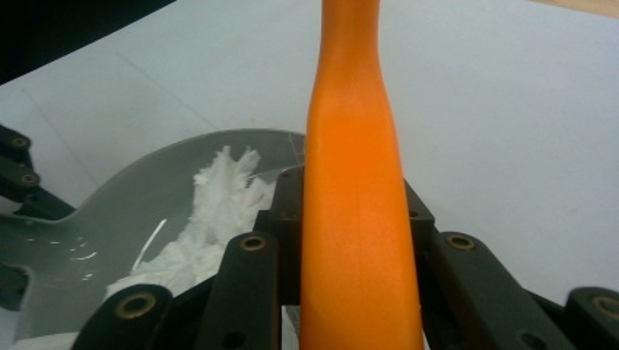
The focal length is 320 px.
Operator: The point at (460, 47) further away than the point at (316, 149)?
Robot: yes
Operator: How far is the point at (352, 253) from the point at (316, 149)? Use a full sentence.
Robot: The estimated distance from the point at (316, 149) to the point at (352, 253) is 28 millimeters.
Operator: Determine whether the point at (107, 107) is positioned farther from the camera than the point at (390, 289).
Robot: yes
